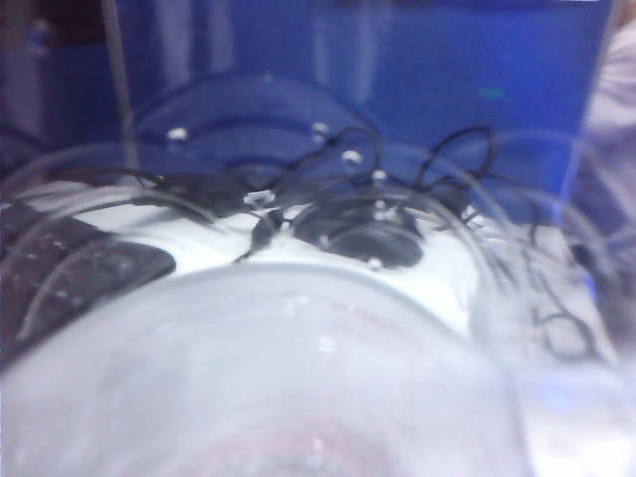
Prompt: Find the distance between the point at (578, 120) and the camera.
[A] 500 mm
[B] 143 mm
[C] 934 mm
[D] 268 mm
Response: [A]

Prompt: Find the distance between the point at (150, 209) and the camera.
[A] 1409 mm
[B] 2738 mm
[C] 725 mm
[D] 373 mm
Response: [D]

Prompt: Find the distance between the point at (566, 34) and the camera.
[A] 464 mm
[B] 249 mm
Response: [A]

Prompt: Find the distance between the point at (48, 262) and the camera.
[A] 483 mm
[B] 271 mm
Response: [B]

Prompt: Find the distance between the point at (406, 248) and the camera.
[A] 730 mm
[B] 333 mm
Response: [B]

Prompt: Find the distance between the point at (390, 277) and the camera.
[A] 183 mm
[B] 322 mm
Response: [B]

